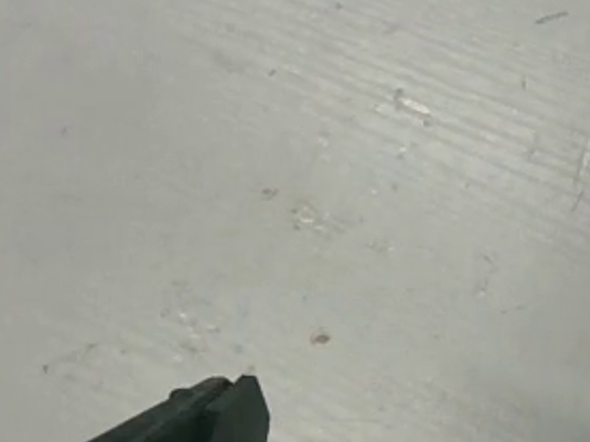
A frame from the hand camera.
Prompt: Given point (552, 229) and point (125, 334), return the one farther from the camera.
Response: point (125, 334)

Prompt: Find the real distance, not the image one, between the table located at (272, 97) and point (328, 109). [millimeters] Leave out the unit.
Response: 18

Prompt: Is the table located at (272, 97) less than 600 millimeters from the camera? Yes or no?
Response: Yes.

Prompt: So is point (84, 434) further from the camera than 200 millimeters, would you say? Yes or no?
Response: Yes.

Prompt: please estimate depth for point (311, 233)
[millimeters] Leave out the unit.
Response: 283

Prompt: Give me the depth of point (396, 71). [millimeters] Leave out the unit.
Response: 274

Prompt: Measure point (311, 233) to point (552, 229), straight line. [millimeters] Leave out the unit.
Response: 72

Prompt: Tell me the distance from the viewpoint to point (328, 109). [millimeters] Leave out the unit.
Response: 282

